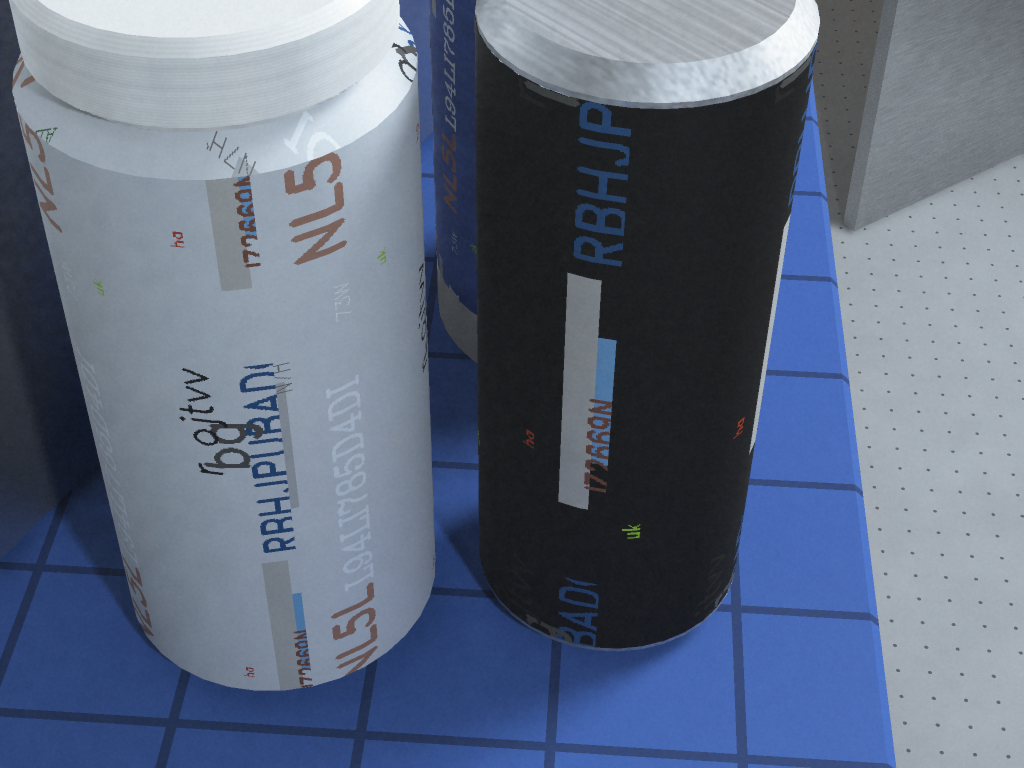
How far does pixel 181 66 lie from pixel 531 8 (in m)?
0.055

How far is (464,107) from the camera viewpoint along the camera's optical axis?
339 mm

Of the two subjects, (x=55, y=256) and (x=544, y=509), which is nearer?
(x=55, y=256)

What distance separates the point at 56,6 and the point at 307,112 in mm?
37

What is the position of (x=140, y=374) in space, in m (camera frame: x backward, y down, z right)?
(-0.256, -0.001, -0.058)

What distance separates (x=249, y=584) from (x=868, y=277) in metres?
1.152

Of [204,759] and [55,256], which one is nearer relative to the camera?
[55,256]

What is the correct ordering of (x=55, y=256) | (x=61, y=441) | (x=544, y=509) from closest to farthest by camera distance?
(x=55, y=256) → (x=544, y=509) → (x=61, y=441)

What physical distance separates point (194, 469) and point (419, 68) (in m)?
0.191

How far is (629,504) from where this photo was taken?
289 mm

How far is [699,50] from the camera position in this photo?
0.234 m

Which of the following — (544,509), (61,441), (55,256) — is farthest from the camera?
(61,441)

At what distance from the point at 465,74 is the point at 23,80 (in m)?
0.112

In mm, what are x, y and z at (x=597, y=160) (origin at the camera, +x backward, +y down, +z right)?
(-240, -33, 13)

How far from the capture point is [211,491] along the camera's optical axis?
0.888 ft

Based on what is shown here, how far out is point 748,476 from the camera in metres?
0.309

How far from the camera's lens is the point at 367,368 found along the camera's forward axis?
26.4 cm

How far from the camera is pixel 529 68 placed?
0.237 meters

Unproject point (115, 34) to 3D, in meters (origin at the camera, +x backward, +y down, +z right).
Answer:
(-0.217, -0.047, -0.053)

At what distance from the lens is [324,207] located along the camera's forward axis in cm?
23.7

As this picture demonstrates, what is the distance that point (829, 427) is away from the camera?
0.369 meters

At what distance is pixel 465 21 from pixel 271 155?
0.106m
